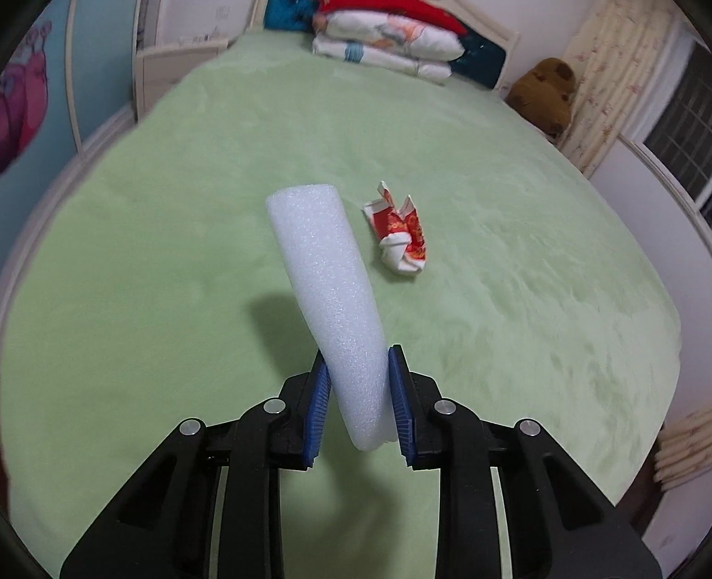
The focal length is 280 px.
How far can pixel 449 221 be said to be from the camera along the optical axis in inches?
11.73

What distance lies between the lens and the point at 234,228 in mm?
206

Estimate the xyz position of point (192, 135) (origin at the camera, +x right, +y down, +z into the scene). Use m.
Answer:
(-0.209, -0.195, 0.275)

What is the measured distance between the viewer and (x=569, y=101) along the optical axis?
133.7cm

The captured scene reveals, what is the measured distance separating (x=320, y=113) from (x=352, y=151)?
0.458 feet

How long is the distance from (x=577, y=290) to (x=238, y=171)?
1.498ft

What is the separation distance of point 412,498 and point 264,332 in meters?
0.14

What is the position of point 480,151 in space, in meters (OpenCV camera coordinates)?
(0.268, -0.299, 0.515)

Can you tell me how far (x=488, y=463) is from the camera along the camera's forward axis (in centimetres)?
5.3

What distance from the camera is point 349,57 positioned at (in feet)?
2.92

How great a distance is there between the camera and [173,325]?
148 millimetres

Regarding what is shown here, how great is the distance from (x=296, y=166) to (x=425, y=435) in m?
0.28

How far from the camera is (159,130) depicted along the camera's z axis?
26.7 centimetres

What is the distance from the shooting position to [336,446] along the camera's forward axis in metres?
0.14

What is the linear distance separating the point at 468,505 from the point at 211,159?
0.33 meters

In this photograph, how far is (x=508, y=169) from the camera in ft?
1.67

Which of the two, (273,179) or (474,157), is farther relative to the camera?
(474,157)

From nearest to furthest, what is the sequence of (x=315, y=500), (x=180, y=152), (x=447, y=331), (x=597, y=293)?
(x=315, y=500), (x=447, y=331), (x=180, y=152), (x=597, y=293)

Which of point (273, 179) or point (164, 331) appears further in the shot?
point (273, 179)

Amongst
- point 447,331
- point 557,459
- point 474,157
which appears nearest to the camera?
point 557,459

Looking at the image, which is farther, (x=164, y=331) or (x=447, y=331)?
(x=447, y=331)

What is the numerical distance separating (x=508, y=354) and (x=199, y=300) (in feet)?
0.79

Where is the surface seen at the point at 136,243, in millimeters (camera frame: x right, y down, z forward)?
(-173, -36, 170)
